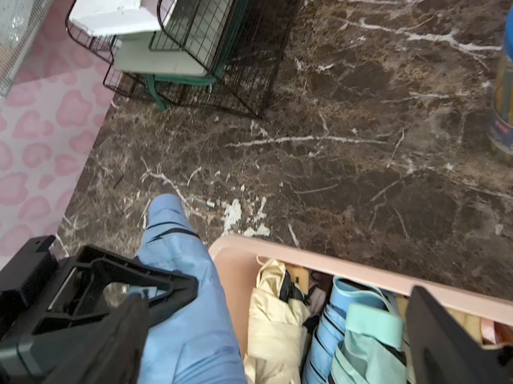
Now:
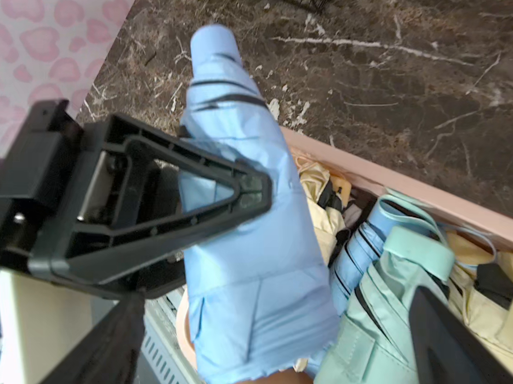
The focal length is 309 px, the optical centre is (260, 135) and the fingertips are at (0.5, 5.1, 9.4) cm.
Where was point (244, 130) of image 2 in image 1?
[180, 251]
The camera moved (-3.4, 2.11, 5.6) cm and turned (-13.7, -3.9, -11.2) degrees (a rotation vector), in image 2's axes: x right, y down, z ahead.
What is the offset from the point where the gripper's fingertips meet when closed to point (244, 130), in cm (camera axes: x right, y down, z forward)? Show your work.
In image 1: (180, 251)
Lens distortion: small
Corrected for the turn = (180, 251) rotated by (13.7, 3.9, 11.2) degrees = (193, 157)
Shift in x = 193 - 244 = -51 px
Pixels from centre = 193 - 260 = -67 px
Depth = (focal length · move right - pixels from centre · move ahead) / shift = (309 · (-3.4) - (-67) · 5.6) / (-51) = (-1050.6 - (-375.2)) / (-51) = -675.4 / (-51) = 13.2 cm
Right of the camera = (x - centre x) · depth / focal length = (244 - 260) · 13.2 / 309 = -0.7 cm
Down from the camera = (y - centre y) · depth / focal length = (130 - 135) · 13.2 / 309 = -0.2 cm
Offset = (right, down, depth) - fingertips = (-0.7, -0.2, 13.2) - (0.5, 5.1, 9.4) = (-1.2, -5.3, 3.8) cm
Between the fingers? no
